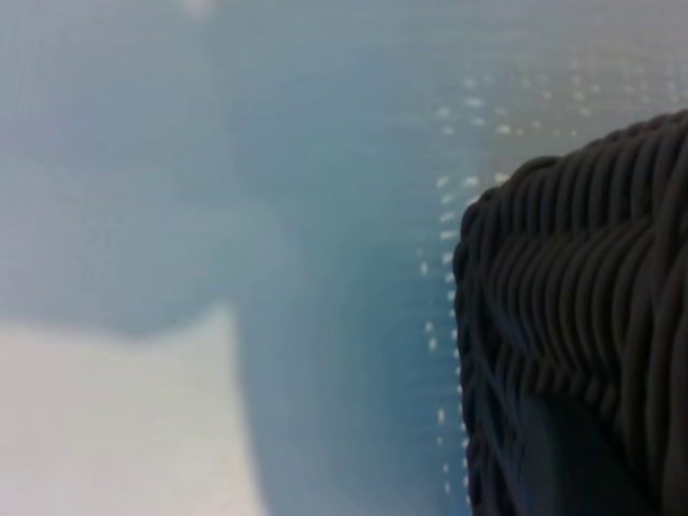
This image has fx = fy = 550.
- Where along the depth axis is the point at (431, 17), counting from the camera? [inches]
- 5.5 inches
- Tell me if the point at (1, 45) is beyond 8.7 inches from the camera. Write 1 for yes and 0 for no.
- 0
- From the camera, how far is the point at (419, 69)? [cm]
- 14.1 centimeters
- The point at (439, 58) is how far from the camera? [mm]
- 143 millimeters
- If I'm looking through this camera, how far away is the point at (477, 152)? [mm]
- 150 millimeters
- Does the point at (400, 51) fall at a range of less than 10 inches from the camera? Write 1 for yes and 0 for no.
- 1
